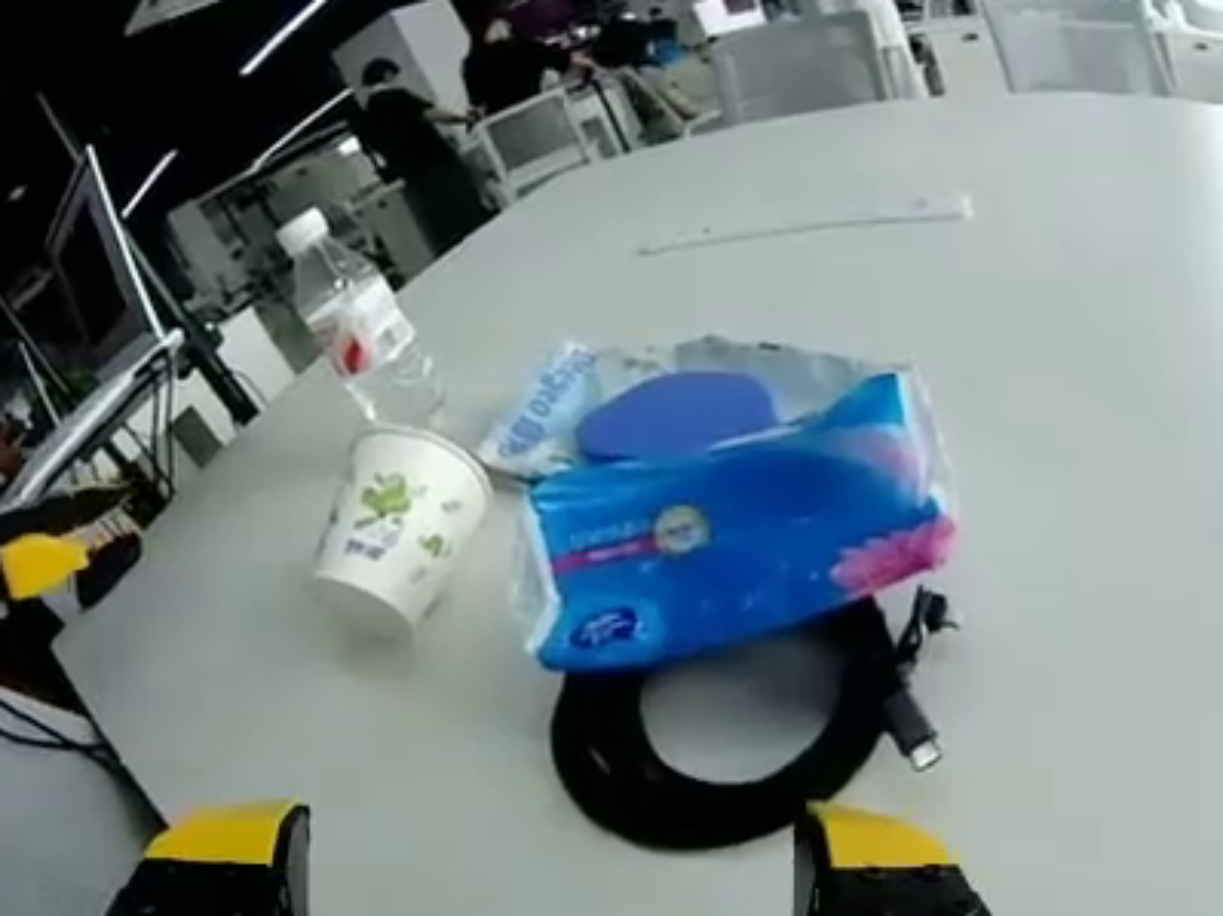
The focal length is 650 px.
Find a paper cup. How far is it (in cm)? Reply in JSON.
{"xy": [393, 528], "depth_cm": 26.7}
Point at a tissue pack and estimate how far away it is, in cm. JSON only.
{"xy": [734, 537], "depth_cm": 19.6}
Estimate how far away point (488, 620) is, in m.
0.273
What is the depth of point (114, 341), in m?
0.635
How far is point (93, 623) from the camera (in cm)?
51.0
